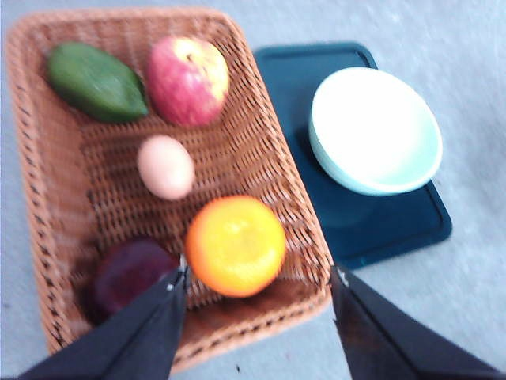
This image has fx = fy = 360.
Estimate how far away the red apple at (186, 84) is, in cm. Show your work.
True span ≈ 7.5 cm
Edge pixels: (184, 126), (190, 39)
Apparent span = √((190 - 184)² + (126 - 39)²) = 87 px
Depth = focal length · true span / apparent span = 360 · 7.5 / 87 = 31.0 cm
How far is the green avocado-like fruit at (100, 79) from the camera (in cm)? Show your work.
True span ≈ 5.2 cm
Edge pixels: (83, 111), (113, 57)
Apparent span = √((113 - 83)² + (111 - 57)²) = 62 px
Depth = focal length · true span / apparent span = 360 · 5.2 / 62 = 30.2 cm
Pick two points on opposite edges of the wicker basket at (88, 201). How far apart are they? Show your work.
True span ≈ 19.7 cm
Edge pixels: (26, 202), (294, 167)
Apparent span = √((294 - 26)² + (202 - 167)²) = 270 px
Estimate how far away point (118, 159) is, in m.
0.32
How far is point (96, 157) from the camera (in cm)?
31.7
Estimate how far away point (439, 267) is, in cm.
38.1
